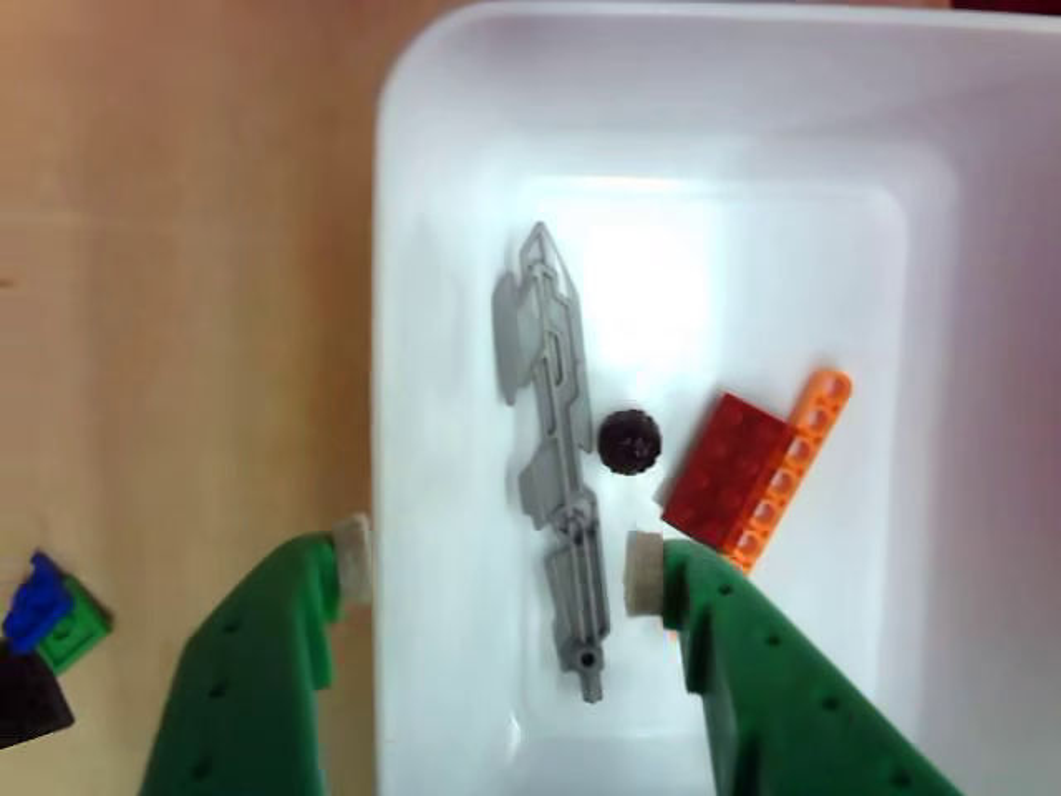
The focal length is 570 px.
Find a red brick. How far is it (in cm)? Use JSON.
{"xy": [725, 471], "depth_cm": 19.5}
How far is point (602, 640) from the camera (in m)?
0.20
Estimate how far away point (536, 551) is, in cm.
20.4
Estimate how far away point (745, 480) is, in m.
0.20
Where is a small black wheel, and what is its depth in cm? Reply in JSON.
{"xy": [627, 443], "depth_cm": 19.2}
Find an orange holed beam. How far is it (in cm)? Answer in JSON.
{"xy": [794, 466], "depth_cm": 19.5}
